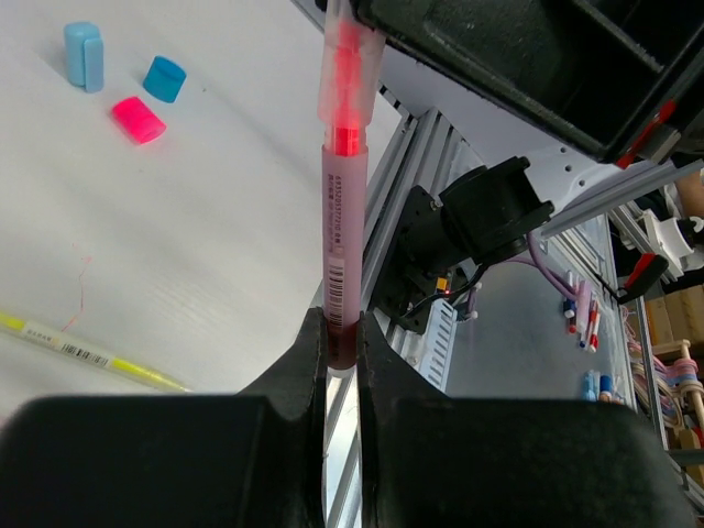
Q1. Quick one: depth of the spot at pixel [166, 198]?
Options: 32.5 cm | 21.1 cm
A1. 32.5 cm

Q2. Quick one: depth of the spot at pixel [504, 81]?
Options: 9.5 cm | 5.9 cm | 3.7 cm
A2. 9.5 cm

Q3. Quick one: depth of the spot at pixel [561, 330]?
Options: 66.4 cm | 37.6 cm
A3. 66.4 cm

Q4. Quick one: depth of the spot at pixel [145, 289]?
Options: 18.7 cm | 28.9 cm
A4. 28.9 cm

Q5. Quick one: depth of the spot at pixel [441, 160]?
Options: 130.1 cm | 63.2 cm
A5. 63.2 cm

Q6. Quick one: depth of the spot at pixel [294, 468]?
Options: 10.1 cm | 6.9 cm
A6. 6.9 cm

